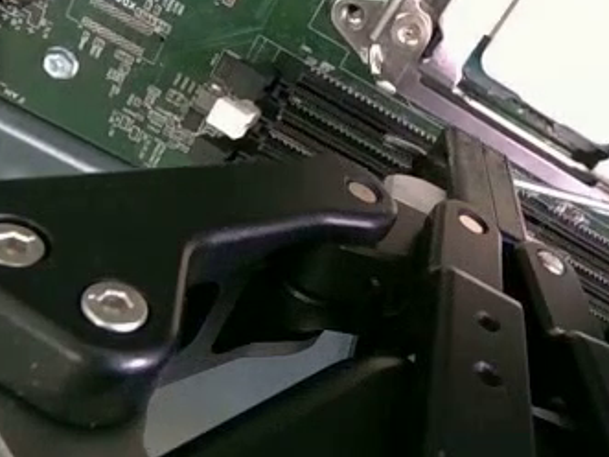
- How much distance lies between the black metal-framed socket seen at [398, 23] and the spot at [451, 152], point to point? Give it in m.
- Around 0.034 m.
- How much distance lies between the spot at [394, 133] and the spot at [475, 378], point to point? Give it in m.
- Around 0.103 m.
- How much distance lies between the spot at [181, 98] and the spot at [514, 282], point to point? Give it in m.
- Around 0.099 m.
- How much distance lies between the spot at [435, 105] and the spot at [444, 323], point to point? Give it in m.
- Around 0.092 m.
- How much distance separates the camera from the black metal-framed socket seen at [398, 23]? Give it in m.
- Roughly 0.157 m from the viewpoint.
